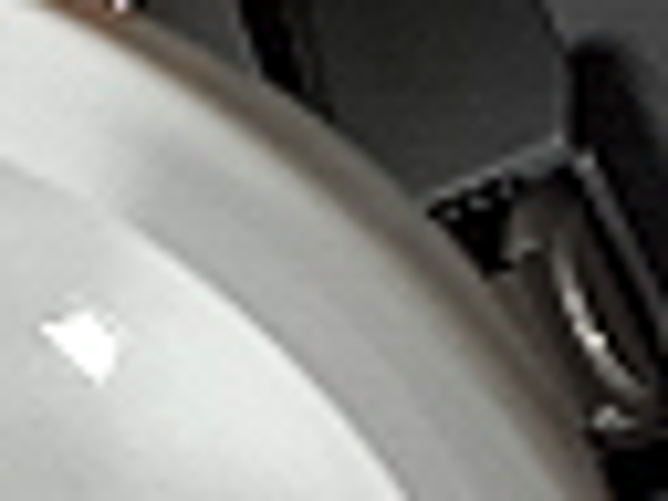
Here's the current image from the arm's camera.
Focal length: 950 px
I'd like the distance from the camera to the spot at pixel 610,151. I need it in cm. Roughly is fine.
The estimated depth of the spot at pixel 610,151 from the camera is 44 centimetres.
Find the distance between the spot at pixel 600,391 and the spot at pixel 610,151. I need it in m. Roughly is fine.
The Euclidean distance from the spot at pixel 600,391 to the spot at pixel 610,151 measures 0.11 metres.
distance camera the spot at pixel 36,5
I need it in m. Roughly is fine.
From the lens, the spot at pixel 36,5 is about 0.11 metres away.
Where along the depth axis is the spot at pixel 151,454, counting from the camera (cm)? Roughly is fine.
The camera sees the spot at pixel 151,454 at a depth of 17 centimetres.
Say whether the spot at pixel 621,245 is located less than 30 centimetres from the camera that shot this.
No.
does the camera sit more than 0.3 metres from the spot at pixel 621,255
Yes.
